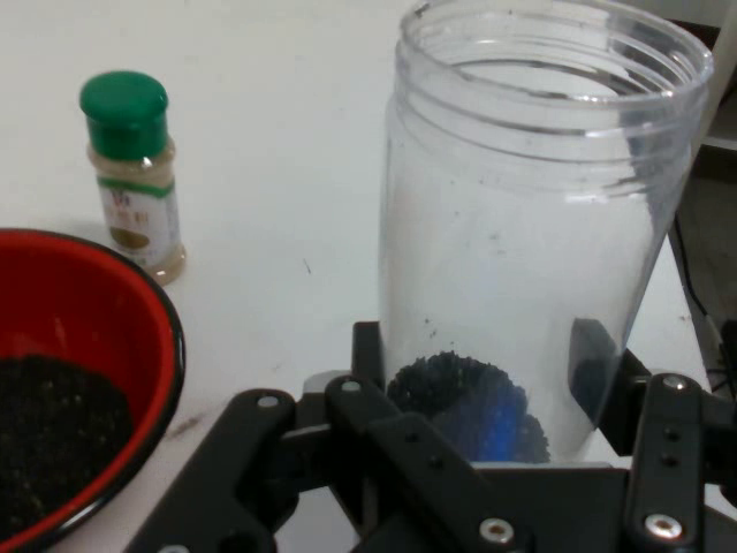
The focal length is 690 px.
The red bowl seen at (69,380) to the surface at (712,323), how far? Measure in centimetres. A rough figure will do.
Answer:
132cm
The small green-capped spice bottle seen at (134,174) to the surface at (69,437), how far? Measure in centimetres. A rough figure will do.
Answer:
12cm
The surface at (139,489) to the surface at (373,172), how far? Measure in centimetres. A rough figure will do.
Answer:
26cm
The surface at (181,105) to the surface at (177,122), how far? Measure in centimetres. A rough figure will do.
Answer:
2cm
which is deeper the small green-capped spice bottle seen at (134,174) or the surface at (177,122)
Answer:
the surface at (177,122)
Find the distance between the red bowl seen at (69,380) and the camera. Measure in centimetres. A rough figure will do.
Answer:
30cm
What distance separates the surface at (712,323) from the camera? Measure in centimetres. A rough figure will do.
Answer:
136cm
